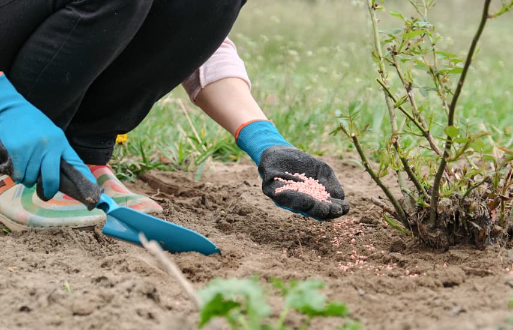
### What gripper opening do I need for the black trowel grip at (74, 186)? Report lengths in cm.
3.7 cm

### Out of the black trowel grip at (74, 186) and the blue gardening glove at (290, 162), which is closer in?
The black trowel grip

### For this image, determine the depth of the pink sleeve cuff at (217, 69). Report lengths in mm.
1500 mm

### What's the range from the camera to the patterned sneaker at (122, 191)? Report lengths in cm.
145.2 cm

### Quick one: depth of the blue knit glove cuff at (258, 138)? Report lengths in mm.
1448 mm

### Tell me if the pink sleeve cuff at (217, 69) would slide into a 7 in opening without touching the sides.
Yes

